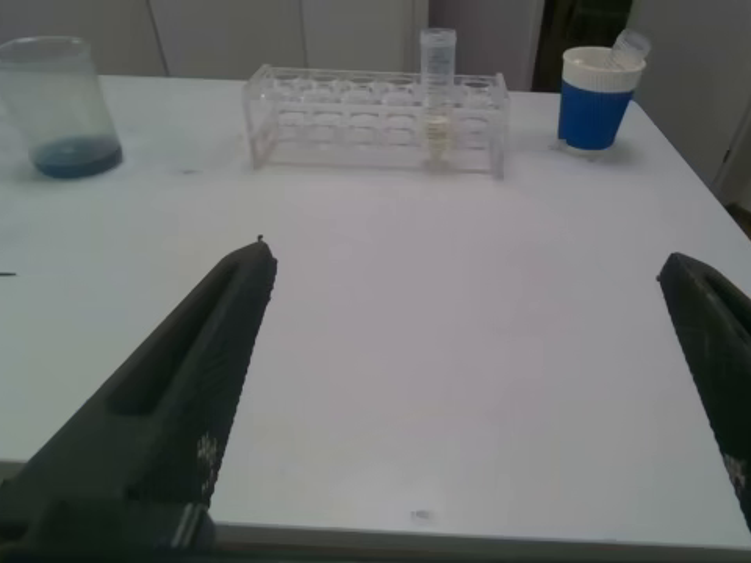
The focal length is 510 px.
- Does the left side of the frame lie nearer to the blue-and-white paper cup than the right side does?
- no
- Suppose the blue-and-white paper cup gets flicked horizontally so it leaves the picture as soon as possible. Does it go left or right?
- right
